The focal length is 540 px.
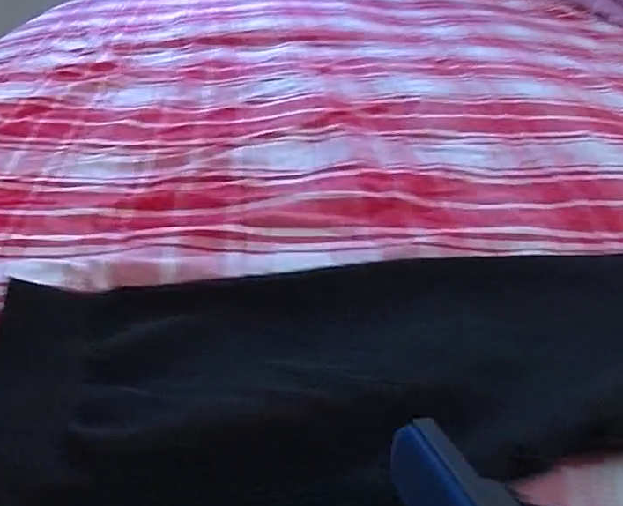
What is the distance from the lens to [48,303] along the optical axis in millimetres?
254

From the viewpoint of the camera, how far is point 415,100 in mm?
558

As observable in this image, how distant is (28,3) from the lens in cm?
200.0

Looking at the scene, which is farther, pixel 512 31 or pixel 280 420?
pixel 512 31

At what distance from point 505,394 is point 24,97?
56.6cm

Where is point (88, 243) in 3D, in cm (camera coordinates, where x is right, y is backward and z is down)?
(-13.7, -31.6, -0.6)

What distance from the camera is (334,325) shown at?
0.839 feet

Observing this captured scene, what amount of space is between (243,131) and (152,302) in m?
0.247

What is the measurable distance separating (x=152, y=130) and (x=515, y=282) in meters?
0.339

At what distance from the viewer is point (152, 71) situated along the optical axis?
613 millimetres

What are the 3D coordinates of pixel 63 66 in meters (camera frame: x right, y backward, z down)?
(-0.317, -0.636, -0.253)

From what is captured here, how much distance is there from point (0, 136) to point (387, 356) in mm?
422

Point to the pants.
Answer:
(270, 415)

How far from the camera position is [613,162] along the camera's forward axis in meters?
0.479

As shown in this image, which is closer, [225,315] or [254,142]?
[225,315]

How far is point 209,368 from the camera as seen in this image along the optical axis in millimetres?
228

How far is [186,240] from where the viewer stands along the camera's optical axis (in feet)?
1.061

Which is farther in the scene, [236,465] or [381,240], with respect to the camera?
[381,240]
